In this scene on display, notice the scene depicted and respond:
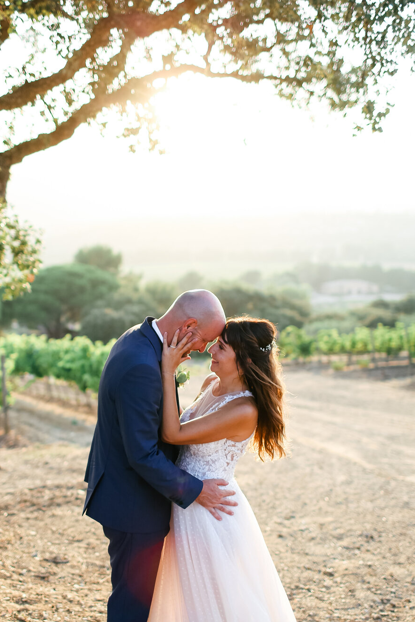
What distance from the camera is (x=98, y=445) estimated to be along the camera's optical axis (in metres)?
2.70

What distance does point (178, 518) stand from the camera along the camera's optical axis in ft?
9.00

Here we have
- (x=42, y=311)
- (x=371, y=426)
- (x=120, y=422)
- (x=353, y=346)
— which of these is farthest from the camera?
(x=42, y=311)

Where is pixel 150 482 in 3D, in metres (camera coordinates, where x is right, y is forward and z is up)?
(-0.25, 2.52, -0.74)

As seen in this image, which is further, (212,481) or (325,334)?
(325,334)

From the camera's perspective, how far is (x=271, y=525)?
5.94 meters

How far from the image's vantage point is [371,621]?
13.0 feet

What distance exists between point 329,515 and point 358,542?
2.76ft

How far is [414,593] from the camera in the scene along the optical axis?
439 cm

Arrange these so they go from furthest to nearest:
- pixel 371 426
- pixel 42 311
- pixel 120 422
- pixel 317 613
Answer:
pixel 42 311, pixel 371 426, pixel 317 613, pixel 120 422

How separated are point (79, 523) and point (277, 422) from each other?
3620mm

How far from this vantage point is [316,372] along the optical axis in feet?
78.0

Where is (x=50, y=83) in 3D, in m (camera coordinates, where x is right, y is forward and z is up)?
(-1.35, 5.14, 1.95)

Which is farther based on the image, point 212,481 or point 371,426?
point 371,426

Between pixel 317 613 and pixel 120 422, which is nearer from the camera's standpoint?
pixel 120 422

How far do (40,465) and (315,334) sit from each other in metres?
33.8

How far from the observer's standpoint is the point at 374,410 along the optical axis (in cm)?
1429

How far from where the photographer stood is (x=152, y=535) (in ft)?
8.76

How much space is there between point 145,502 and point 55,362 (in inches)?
513

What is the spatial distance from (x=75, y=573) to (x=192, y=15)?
15.5 ft

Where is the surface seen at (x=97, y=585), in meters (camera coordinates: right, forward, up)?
(-0.82, 4.27, -2.05)

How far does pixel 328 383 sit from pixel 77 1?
16.4m

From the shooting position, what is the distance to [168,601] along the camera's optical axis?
2755 mm
